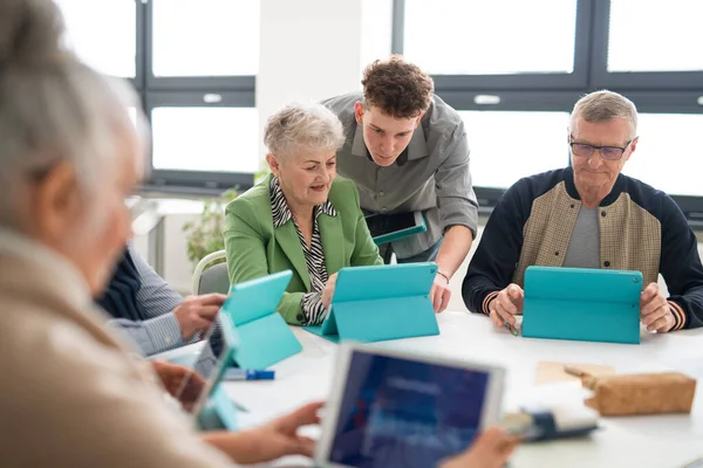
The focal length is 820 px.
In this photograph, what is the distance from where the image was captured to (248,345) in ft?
6.12

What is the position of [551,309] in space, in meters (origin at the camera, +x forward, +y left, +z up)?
(2.28, -0.56, -0.21)

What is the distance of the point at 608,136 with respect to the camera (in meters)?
2.52

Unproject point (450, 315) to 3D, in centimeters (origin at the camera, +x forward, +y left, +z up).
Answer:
(248, -30, -25)

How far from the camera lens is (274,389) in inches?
68.3

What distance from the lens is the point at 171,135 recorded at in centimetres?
608

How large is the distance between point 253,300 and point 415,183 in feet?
4.33

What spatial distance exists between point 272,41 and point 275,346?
3.39 meters

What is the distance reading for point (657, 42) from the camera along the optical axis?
4230mm

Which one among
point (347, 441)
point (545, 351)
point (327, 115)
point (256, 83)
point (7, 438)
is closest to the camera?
point (7, 438)

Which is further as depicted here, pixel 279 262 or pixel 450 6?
pixel 450 6

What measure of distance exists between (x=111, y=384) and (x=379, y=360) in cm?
54

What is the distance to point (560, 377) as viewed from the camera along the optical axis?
186cm

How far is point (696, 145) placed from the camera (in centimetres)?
418

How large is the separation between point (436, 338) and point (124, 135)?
149 cm

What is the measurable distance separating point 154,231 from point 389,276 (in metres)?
3.17

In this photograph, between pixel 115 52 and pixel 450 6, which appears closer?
pixel 450 6

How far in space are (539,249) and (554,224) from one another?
0.33 ft

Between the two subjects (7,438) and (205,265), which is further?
(205,265)

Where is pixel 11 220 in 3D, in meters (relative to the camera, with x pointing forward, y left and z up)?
(0.74, 0.31, 0.01)

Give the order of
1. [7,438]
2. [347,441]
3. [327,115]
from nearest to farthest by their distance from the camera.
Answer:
1. [7,438]
2. [347,441]
3. [327,115]

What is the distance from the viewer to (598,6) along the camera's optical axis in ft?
14.0

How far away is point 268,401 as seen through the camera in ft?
5.41
